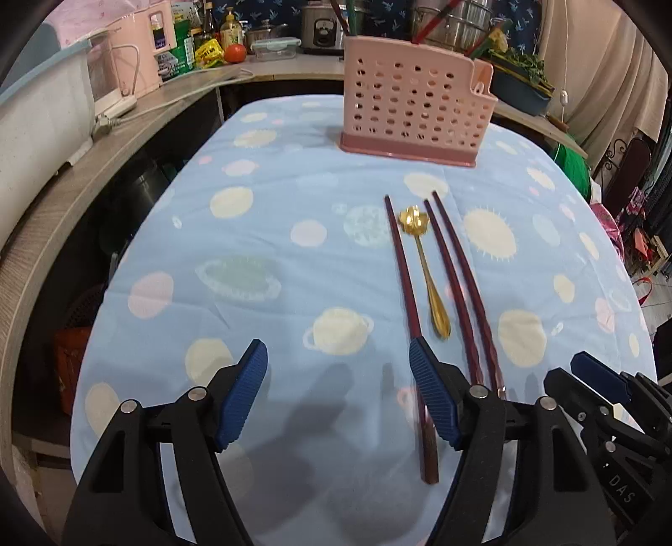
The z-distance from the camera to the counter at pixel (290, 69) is 471 millimetres.
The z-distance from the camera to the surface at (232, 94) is 552 millimetres.
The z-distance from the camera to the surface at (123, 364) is 135 millimetres.
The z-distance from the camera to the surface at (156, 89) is 384 millimetres.
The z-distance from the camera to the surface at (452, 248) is 210 millimetres.
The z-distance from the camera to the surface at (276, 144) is 302 millimetres.
